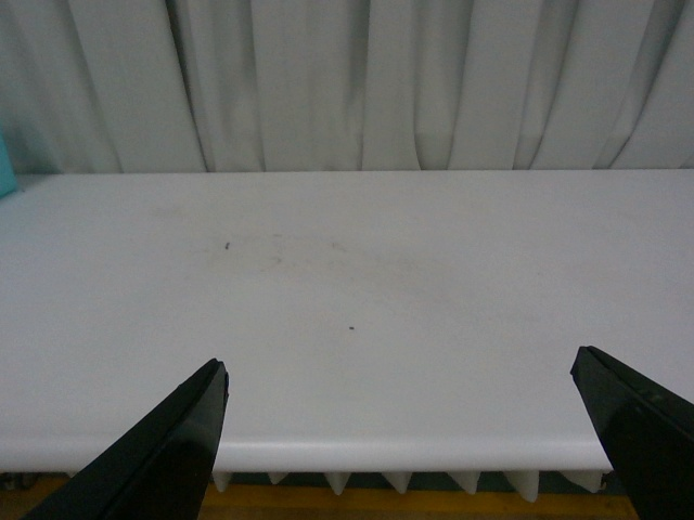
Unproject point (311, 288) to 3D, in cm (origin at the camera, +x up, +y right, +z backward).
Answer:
(-2.5, -3.8, -45.6)

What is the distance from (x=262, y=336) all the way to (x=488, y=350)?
0.20 metres

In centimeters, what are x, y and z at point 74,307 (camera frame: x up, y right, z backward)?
(-4.3, -27.9, -43.8)

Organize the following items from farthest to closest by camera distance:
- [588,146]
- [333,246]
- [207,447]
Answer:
[588,146] > [333,246] > [207,447]

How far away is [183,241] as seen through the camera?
54.5 centimetres

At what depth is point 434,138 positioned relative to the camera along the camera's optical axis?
0.65m

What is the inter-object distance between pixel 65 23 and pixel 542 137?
67.9 cm

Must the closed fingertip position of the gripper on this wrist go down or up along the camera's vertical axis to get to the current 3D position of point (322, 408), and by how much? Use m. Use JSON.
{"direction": "down", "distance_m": 0.086}

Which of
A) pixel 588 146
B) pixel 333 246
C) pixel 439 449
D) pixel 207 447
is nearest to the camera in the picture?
pixel 207 447

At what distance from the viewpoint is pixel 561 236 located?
0.55 meters

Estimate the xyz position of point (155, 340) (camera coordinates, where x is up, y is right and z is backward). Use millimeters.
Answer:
(-69, -175, -393)

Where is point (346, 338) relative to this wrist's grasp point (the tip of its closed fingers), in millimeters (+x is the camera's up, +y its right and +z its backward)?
(-44, -9, -290)

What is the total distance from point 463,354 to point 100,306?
1.186 ft

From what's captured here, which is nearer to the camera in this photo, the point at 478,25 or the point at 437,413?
the point at 437,413

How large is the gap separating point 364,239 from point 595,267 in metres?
0.27

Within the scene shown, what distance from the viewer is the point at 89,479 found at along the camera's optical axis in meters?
0.07

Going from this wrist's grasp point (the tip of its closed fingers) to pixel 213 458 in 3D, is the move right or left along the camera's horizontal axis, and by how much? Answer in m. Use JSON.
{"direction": "left", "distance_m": 0.036}

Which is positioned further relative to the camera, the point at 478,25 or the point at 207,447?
the point at 478,25

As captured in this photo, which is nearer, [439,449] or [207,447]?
[207,447]

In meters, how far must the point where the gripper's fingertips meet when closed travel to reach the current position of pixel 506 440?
0.25

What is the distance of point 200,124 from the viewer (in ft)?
2.10

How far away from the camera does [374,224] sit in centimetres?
57.4

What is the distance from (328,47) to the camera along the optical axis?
1.879 ft

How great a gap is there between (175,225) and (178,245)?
0.06 meters

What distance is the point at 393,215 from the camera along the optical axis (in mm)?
595

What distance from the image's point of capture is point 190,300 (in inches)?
17.45

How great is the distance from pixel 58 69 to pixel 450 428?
0.68 meters
